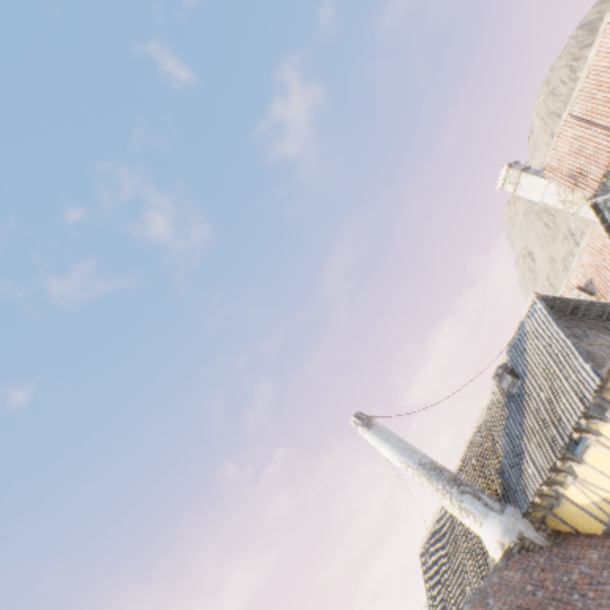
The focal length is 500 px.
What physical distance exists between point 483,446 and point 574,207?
13150 millimetres

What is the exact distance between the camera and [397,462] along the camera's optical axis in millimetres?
18017

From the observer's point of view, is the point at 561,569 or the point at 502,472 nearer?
the point at 561,569

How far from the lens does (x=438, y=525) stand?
22.0 metres

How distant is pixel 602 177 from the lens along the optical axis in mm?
21407

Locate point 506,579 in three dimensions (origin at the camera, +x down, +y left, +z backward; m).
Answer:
(7.51, -5.60, -14.39)

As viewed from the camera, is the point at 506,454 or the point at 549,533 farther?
the point at 506,454

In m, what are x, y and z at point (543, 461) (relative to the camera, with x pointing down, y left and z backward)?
(4.54, -7.04, -15.16)

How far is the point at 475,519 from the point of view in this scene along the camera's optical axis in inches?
642

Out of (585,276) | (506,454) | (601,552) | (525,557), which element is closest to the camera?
(601,552)

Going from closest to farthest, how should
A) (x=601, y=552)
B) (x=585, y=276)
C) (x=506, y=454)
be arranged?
1. (x=601, y=552)
2. (x=506, y=454)
3. (x=585, y=276)

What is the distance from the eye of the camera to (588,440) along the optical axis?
47.1 feet

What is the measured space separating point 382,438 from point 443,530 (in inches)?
241

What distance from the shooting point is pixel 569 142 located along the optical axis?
2343 cm

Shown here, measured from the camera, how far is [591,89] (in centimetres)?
2241

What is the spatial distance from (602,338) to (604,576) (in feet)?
23.4

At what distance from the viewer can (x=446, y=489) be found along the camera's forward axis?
1691cm

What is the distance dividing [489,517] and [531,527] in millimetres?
1204

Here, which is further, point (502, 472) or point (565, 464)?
point (502, 472)

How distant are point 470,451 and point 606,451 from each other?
6.47 m

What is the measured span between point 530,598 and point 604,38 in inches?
882

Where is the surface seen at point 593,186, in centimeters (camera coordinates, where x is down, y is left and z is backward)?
(-523, -1264, -2183)

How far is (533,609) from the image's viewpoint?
1311 centimetres
